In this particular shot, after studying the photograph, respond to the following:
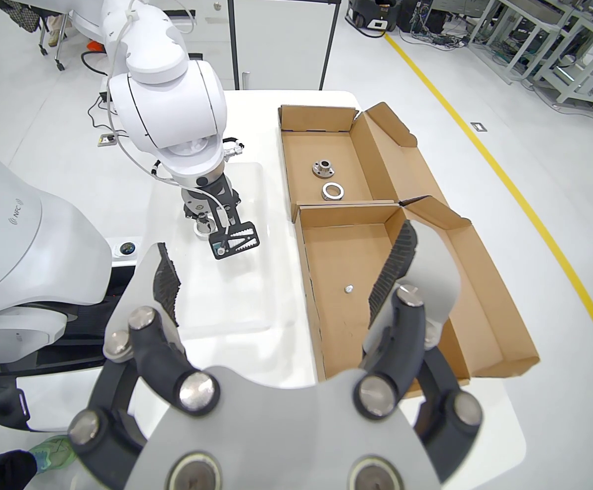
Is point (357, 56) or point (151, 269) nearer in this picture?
point (151, 269)

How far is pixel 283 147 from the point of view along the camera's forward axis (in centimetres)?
57.9

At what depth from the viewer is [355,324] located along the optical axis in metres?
0.427

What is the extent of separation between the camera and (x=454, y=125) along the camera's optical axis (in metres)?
2.016

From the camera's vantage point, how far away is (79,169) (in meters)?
1.379

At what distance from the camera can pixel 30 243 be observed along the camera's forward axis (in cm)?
32.0

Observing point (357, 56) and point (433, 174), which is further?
point (357, 56)

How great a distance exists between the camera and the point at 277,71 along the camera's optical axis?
0.928 metres

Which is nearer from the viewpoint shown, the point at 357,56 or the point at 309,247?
the point at 309,247

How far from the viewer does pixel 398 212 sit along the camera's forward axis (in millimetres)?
492

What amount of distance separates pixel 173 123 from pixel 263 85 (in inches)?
36.66

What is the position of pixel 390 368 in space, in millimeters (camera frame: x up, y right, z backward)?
(-33, 25, -65)

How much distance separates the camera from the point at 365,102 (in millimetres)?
2046

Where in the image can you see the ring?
[200, 233]

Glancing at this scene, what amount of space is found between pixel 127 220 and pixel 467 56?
13.742 feet

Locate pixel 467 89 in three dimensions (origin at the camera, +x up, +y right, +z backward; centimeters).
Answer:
(163.5, 180.5, -235.8)

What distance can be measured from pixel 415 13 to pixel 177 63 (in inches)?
165.23

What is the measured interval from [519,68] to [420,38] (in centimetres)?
135.4
